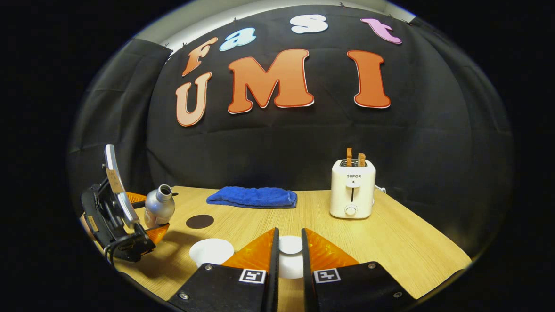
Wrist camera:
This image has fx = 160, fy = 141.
Input: Distance of the dark round coaster located at (199, 221) from the lens? Report lengths in cm. Roughly is fine.
Output: About 39 cm.
Input: How far does the point at (412, 191) lie from the point of view of this shot? Report lengths in cm. Roughly is fine.
Output: Its depth is about 44 cm.
Input: How far is the point at (395, 141) from where the picture was taken? Report lengths in cm. Roughly is fine.
Output: 44 cm or so.
Input: Is the point at (347, 266) nearer the camera than the point at (244, 207) is?
Output: yes
Input: The point at (257, 262): less than 16 cm from camera?
Output: yes
Input: is the point at (309, 216) behind the point at (360, 174) depth-wise
Output: yes
